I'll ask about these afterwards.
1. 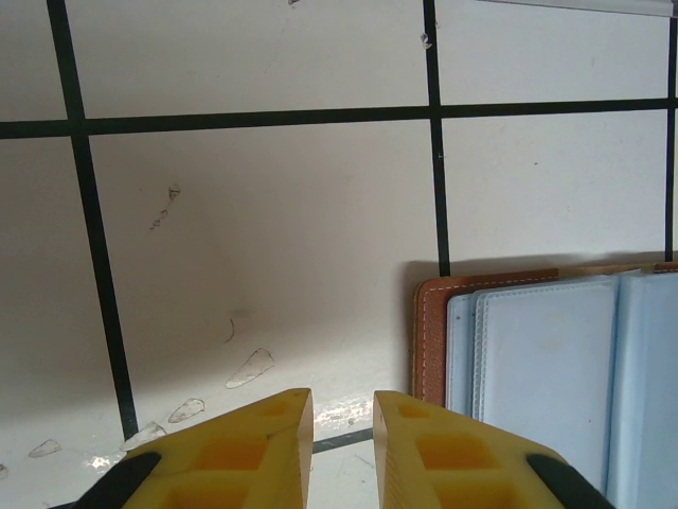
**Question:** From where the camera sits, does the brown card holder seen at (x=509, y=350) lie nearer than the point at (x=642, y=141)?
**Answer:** Yes.

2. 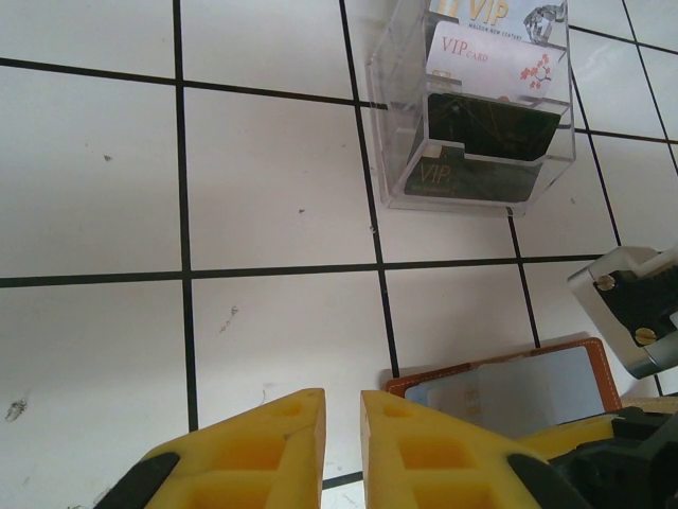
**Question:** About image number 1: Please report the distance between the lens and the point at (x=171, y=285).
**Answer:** 114 mm.

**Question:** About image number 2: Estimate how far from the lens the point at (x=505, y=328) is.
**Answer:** 249 mm.

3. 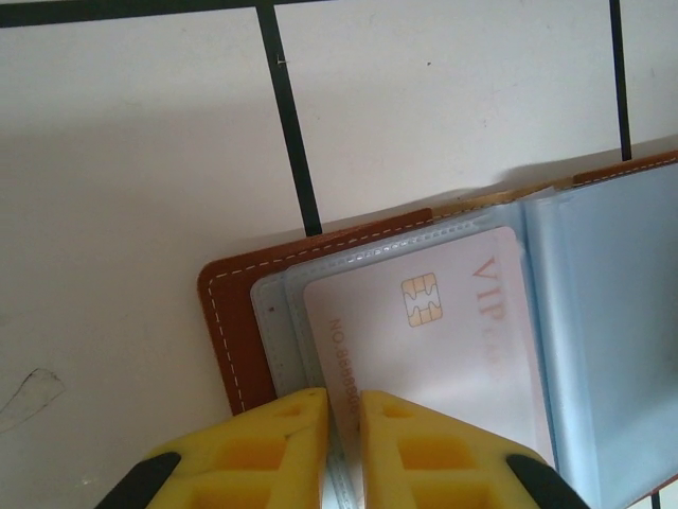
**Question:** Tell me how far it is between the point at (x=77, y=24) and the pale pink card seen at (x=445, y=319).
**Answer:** 97 mm.

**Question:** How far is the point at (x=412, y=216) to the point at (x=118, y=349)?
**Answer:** 73 mm.

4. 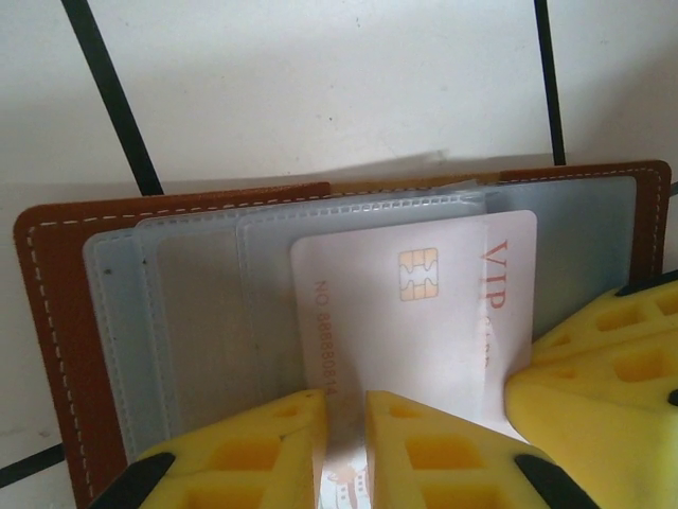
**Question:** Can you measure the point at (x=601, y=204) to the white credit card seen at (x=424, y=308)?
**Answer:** 59 mm.

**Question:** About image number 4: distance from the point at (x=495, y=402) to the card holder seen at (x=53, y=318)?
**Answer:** 97 mm.

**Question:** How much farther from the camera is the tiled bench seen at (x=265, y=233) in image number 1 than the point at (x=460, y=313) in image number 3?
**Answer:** 21 mm.

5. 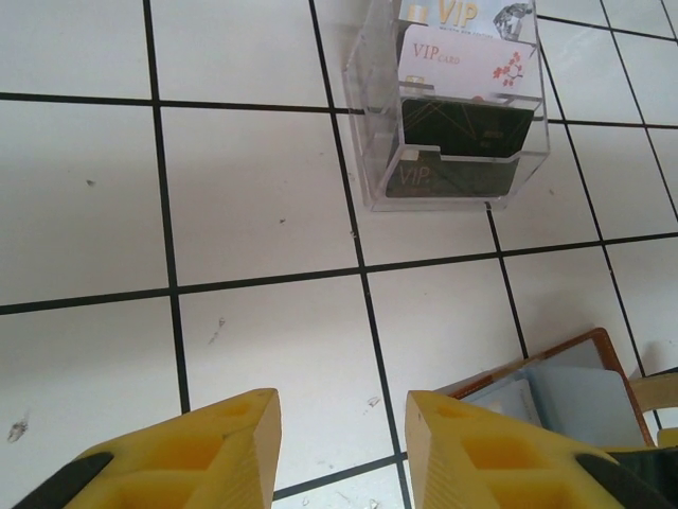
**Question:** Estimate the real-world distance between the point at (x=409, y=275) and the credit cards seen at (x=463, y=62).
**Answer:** 124 mm.

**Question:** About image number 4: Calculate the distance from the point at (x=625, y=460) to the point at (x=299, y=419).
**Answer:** 61 mm.

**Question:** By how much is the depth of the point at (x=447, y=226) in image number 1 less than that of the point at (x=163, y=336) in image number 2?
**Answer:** 46 mm.

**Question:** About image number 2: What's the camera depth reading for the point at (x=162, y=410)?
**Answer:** 174 mm.

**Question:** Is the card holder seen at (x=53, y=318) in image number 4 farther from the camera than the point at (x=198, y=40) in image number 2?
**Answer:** No.

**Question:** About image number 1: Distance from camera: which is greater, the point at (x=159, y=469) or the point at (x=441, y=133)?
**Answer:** The point at (x=441, y=133).

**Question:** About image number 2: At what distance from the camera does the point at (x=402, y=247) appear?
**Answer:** 237 mm.

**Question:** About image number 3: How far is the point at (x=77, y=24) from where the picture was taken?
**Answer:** 79 mm.

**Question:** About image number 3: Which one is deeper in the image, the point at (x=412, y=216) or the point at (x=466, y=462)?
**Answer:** The point at (x=412, y=216).

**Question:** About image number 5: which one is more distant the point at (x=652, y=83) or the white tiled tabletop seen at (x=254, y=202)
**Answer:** The point at (x=652, y=83).

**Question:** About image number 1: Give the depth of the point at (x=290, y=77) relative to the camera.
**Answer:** 117 mm.

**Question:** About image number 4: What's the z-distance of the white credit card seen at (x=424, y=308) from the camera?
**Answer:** 92 mm.

